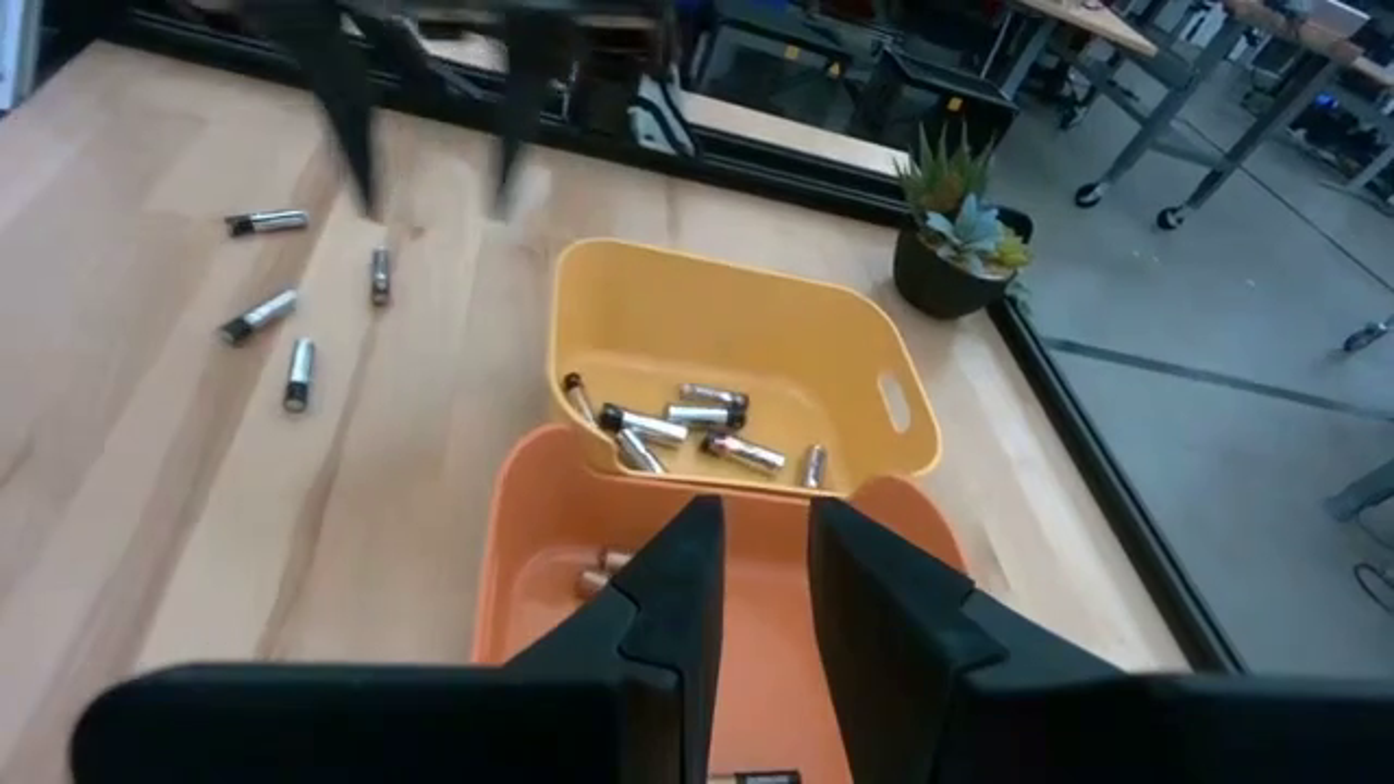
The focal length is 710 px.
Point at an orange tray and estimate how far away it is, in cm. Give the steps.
Pixel: (669, 316)
Endpoints: (549, 348), (925, 393)
Size in the image = sqrt((925 - 549)^2 + (393 - 348)^2) = 379 px
Actual size: about 21.1 cm
Depth = focal length * actual size / size in the image = 710 * 21.1 / 379 = 39.5 cm
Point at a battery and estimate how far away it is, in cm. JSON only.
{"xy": [277, 305], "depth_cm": 37.4}
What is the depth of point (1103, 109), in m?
4.122
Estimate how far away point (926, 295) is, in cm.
57.2
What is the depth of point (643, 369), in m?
0.434
